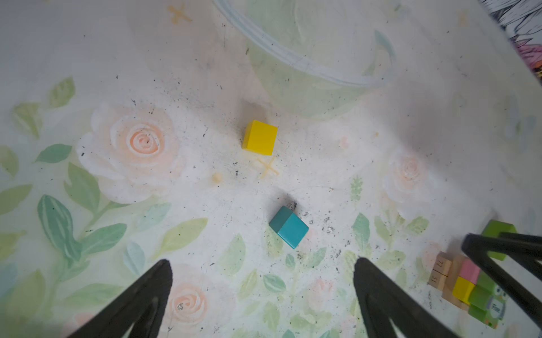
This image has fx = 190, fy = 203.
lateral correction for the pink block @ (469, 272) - Right
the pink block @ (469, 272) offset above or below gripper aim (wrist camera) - Down by 19.3 centimetres
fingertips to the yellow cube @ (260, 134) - Left by 0.2 centimetres / up by 2.1 centimetres / forward by 13.5 centimetres
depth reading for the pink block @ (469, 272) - 30.1 centimetres
